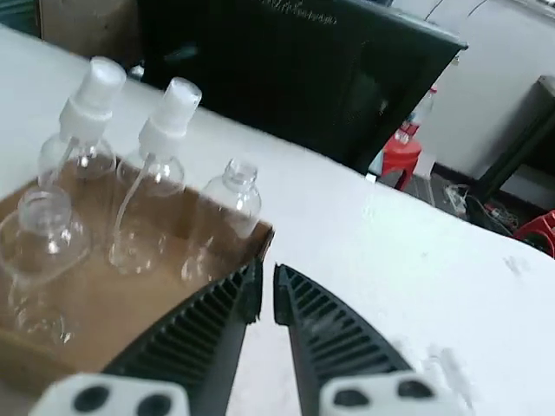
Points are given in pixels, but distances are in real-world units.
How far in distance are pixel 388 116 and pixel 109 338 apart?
1.648 feet

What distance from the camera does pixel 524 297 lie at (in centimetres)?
41.9

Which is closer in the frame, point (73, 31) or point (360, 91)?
point (360, 91)

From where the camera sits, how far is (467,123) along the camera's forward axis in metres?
2.03

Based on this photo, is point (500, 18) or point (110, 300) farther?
point (500, 18)

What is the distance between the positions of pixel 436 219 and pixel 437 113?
175.1 centimetres

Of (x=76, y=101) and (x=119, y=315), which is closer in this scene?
(x=76, y=101)

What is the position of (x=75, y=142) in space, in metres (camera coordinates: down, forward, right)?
(-0.036, 0.215, -0.114)

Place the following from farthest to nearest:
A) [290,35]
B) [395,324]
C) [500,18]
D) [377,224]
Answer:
[500,18] → [290,35] → [377,224] → [395,324]

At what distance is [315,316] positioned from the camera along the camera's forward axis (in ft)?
0.34

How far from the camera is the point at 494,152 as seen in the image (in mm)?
2085

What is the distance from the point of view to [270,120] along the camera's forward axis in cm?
65.9

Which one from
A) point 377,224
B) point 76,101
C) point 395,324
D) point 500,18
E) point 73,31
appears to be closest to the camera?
point 76,101

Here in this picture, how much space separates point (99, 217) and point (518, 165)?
2.06m

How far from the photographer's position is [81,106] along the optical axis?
20.0 cm

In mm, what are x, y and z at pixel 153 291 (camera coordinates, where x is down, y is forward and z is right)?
(58, 272, -90)

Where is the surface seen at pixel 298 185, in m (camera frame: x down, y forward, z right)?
(-0.026, 0.425, 0.016)

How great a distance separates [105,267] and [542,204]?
243.3cm

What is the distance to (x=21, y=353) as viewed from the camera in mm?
185

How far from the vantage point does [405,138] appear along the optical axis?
140.0cm

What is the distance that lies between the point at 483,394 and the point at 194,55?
55.5 cm

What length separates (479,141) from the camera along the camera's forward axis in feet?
6.79

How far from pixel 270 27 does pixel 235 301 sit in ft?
1.58
